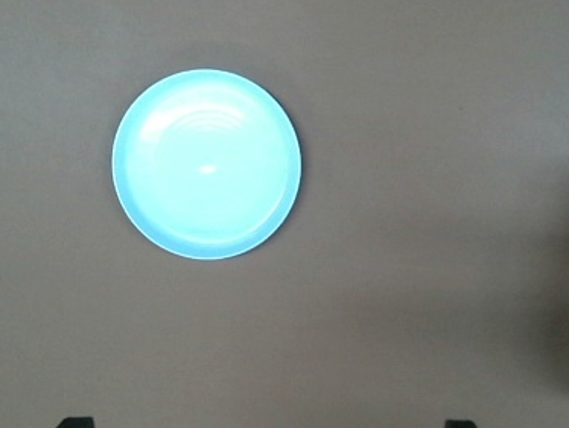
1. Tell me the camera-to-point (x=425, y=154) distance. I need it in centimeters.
Roughly 59.3 centimeters.
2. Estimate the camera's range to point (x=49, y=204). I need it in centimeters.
Looks like 61.1 centimeters.
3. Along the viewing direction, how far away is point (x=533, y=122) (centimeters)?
Depth: 58.6 centimeters.
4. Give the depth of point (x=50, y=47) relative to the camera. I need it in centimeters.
Close to 59.6 centimeters.
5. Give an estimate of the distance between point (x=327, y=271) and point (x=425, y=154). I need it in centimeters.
Close to 15.5 centimeters.
